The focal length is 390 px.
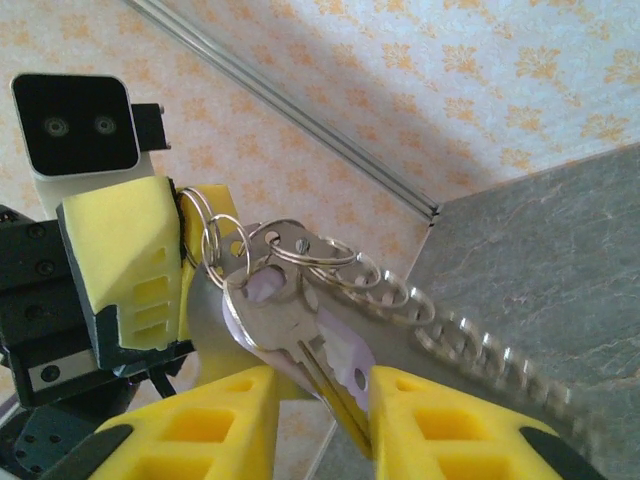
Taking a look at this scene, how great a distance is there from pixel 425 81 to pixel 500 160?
0.619ft

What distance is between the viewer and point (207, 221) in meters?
0.102

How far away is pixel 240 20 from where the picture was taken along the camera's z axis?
26.29 inches

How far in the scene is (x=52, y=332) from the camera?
144 millimetres

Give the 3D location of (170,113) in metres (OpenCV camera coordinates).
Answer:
(-0.294, -0.236, 0.745)

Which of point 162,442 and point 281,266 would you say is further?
point 281,266

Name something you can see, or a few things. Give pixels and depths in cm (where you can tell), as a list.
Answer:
- thin wire keyring (196, 228)
- key (275, 310): 9.2 cm

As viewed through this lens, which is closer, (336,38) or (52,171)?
(52,171)

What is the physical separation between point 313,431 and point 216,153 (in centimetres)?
58.6

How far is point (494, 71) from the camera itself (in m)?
0.499

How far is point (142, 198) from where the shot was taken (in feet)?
0.334

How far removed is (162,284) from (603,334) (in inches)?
16.76

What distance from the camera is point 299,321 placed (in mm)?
93

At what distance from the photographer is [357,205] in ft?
2.806

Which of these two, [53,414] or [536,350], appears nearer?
[53,414]

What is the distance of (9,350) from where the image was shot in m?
0.140

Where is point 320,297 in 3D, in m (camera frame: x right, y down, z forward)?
(-0.001, 0.015, 0.097)
